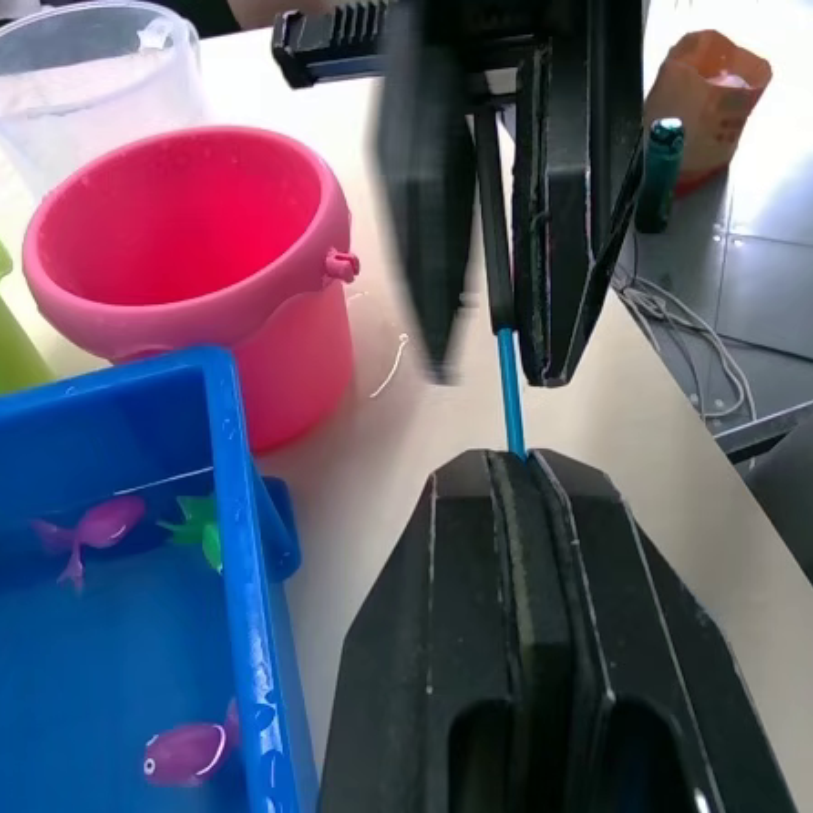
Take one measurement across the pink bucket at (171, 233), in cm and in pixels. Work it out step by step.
Actual span: about 12.1 cm
Edge pixels: (73, 175), (351, 340)
Span in the image = sqrt((351 - 73)^2 + (340 - 175)^2) = 323 px
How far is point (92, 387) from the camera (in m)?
0.217
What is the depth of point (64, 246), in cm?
26.1
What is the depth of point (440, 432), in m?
0.298
